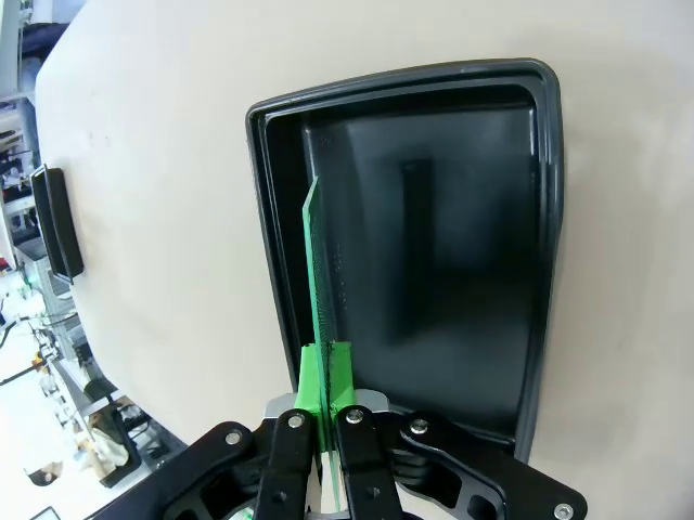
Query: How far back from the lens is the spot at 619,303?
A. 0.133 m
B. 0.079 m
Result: A.
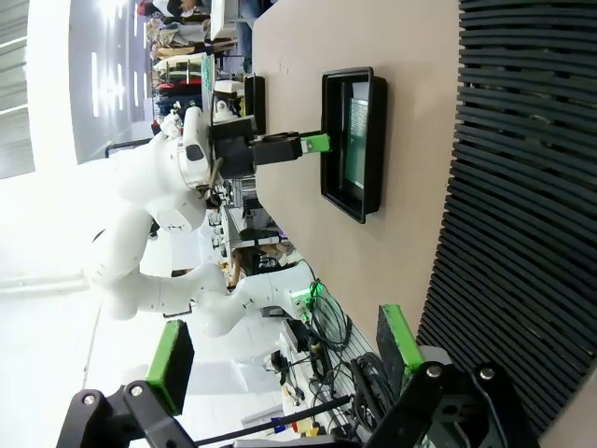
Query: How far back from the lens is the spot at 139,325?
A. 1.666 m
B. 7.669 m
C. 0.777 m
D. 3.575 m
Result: D.
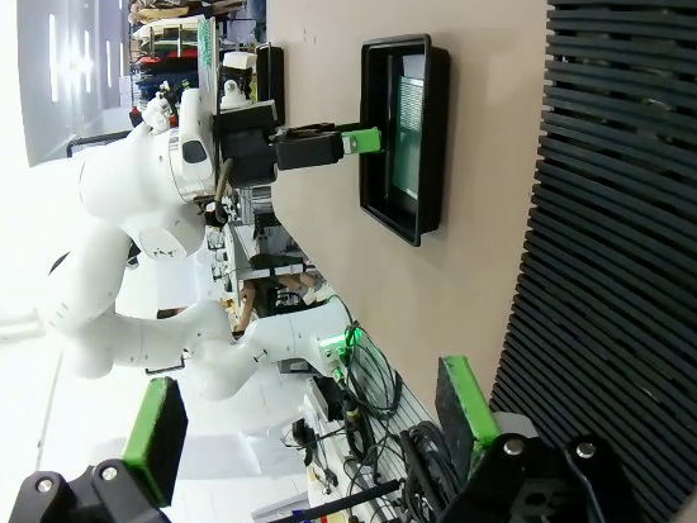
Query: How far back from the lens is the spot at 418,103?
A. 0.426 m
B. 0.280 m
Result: A.
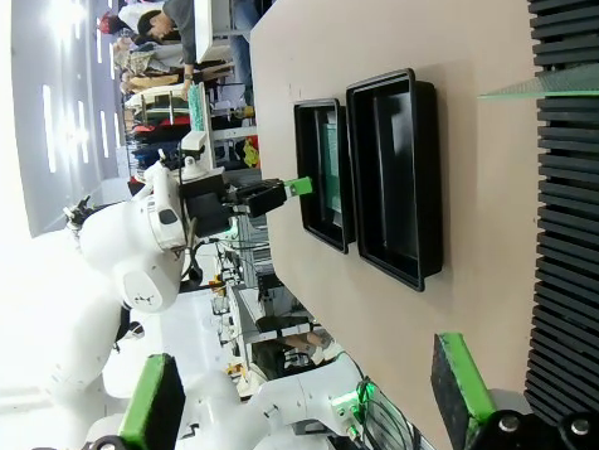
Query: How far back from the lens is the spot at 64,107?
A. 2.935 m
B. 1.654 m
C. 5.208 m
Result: C.
